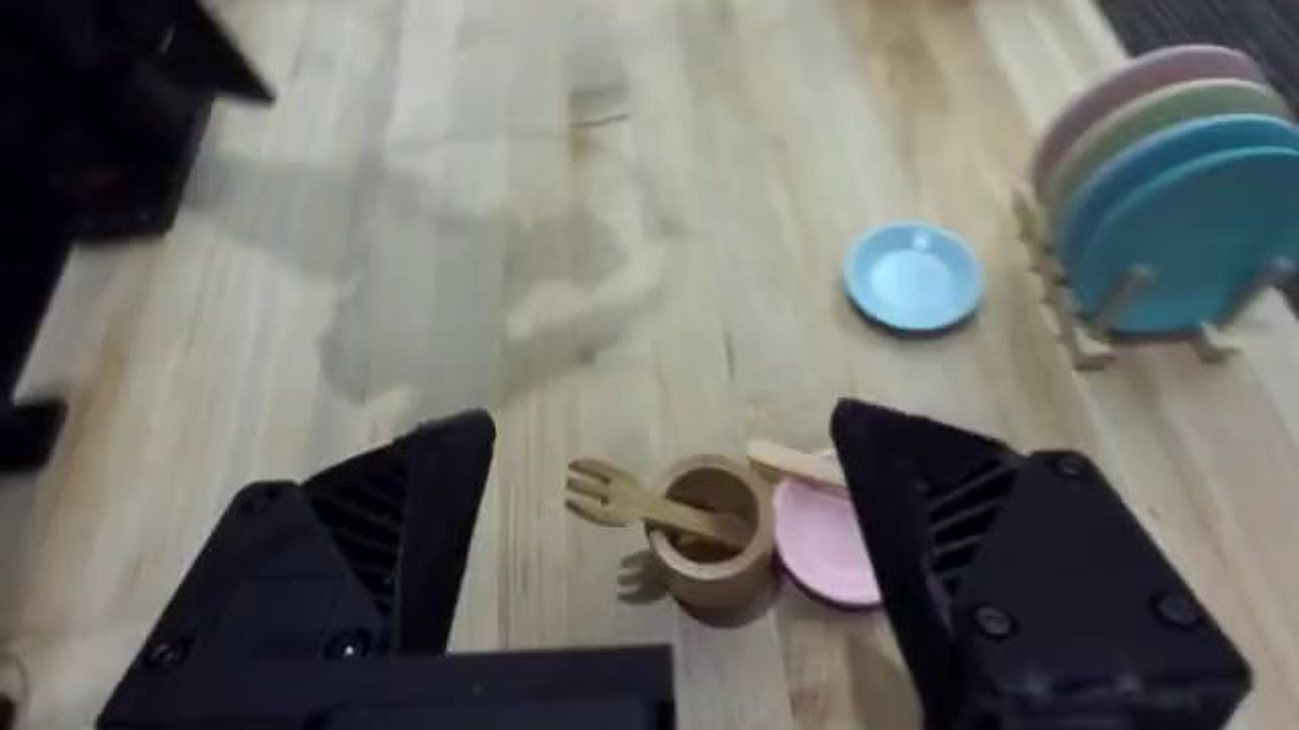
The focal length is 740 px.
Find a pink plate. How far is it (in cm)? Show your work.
Position in the image: (818, 534)
Edges: (801, 483), (839, 605)
Size in pixels = √((839 − 801)² + (605 − 483)²) = 128 px
Physical size ≈ 6.1 cm
Distance from the camera = focal length × physical size ÷ size in pixels = 740 × 6.1 ÷ 128 = 35.3 cm
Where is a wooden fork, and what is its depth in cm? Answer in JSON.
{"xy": [611, 499], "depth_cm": 32.1}
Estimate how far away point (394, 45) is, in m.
0.617
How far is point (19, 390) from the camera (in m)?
0.474
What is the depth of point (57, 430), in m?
0.453
